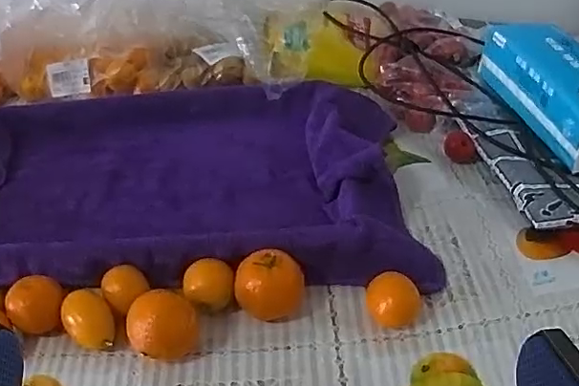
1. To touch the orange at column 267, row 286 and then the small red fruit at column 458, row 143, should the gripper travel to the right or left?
right
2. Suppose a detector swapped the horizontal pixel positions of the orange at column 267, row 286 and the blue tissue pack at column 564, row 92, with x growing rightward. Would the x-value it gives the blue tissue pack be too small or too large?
too small
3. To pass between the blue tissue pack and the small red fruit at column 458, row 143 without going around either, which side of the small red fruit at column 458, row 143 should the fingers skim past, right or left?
right
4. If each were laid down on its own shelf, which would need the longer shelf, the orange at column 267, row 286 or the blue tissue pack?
the blue tissue pack
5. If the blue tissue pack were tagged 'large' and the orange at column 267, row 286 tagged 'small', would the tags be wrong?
no
